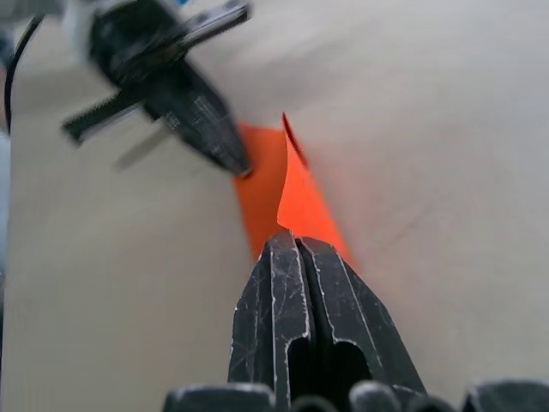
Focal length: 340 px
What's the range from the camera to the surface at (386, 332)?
2.4 in
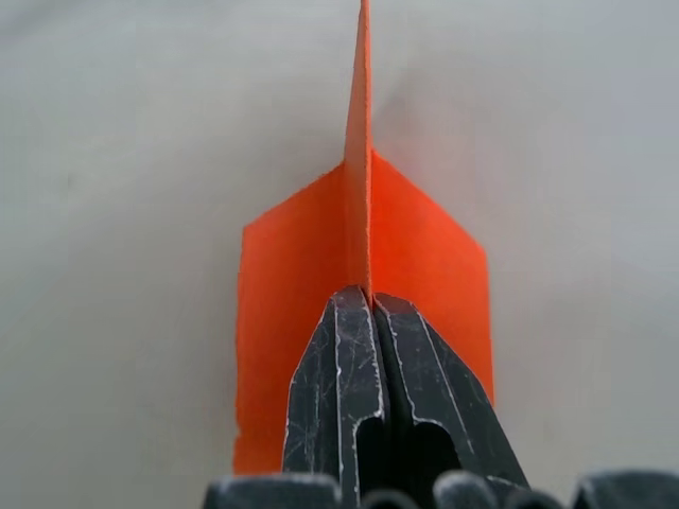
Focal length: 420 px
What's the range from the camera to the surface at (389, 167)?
5.8 in
